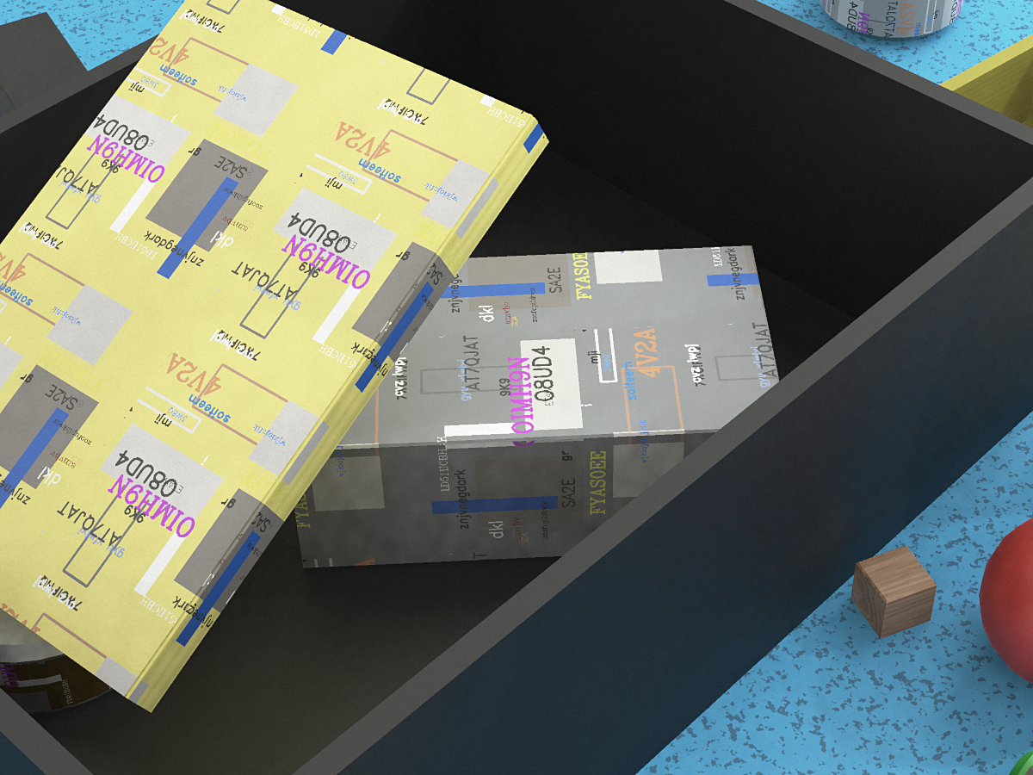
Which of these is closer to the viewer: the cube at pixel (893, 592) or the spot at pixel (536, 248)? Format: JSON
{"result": "cube at pixel (893, 592)"}
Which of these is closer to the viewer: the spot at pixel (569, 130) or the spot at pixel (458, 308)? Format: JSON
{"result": "spot at pixel (458, 308)"}
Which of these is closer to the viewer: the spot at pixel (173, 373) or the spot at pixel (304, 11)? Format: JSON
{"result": "spot at pixel (173, 373)"}
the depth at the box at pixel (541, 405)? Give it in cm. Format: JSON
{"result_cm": 67.1}
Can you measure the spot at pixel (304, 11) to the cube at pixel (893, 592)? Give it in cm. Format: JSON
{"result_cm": 32.7}
